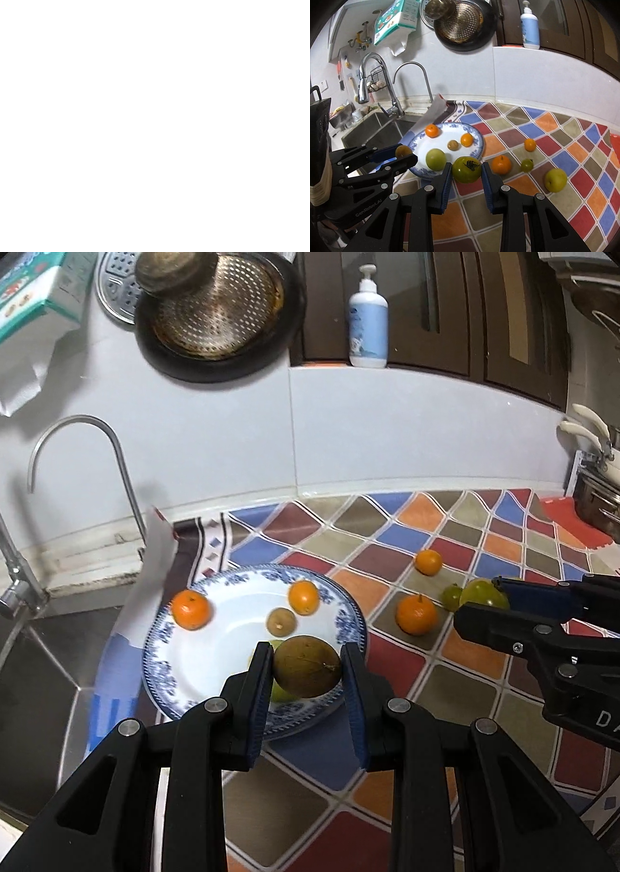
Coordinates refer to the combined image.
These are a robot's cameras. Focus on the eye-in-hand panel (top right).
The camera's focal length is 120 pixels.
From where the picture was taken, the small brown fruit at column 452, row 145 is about 297mm away.
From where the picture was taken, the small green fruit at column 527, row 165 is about 222mm away.
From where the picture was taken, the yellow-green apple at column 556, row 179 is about 159mm away.
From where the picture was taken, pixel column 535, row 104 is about 367mm away.
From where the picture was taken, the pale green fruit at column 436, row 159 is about 243mm away.
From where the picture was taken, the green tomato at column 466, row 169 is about 108mm away.
